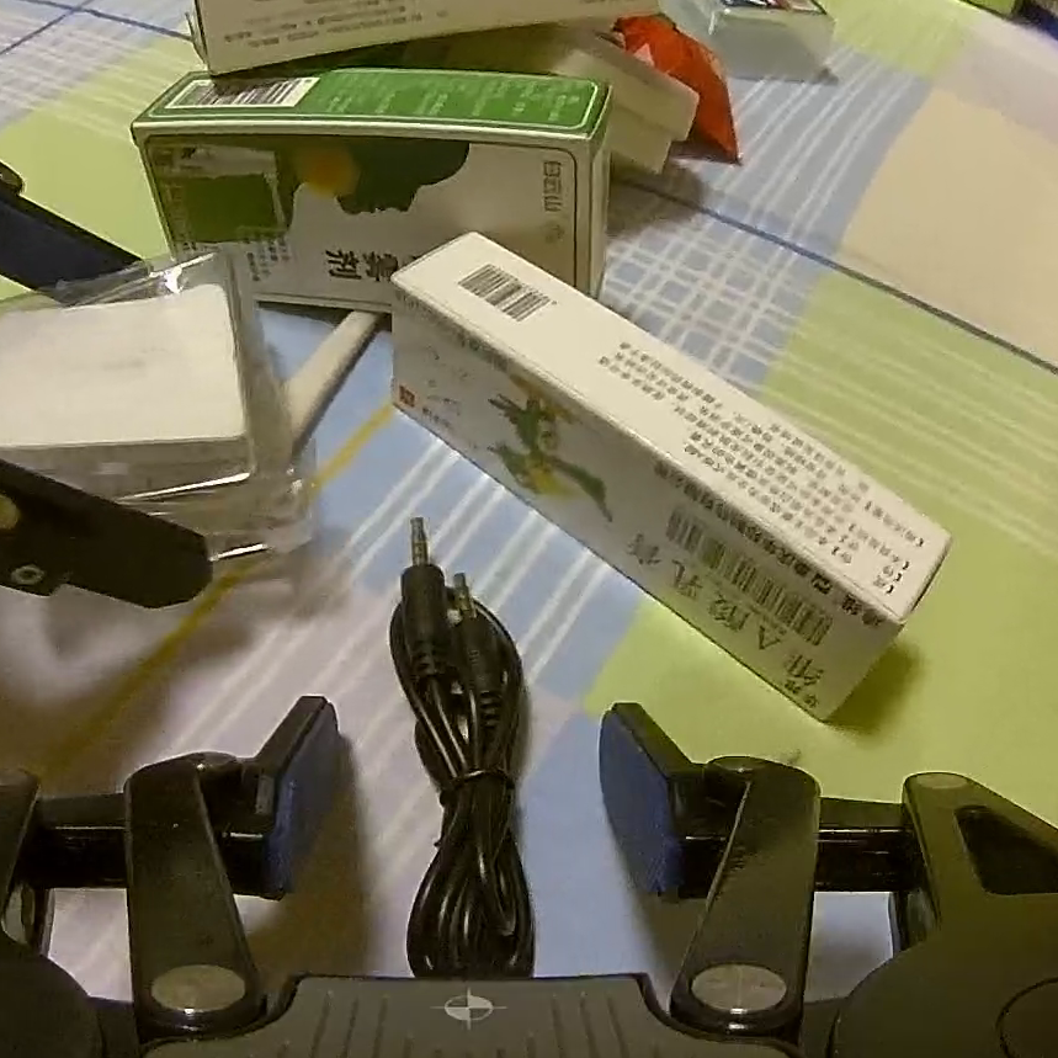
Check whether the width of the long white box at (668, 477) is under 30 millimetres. No.
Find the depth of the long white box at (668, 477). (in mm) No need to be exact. 165 millimetres.
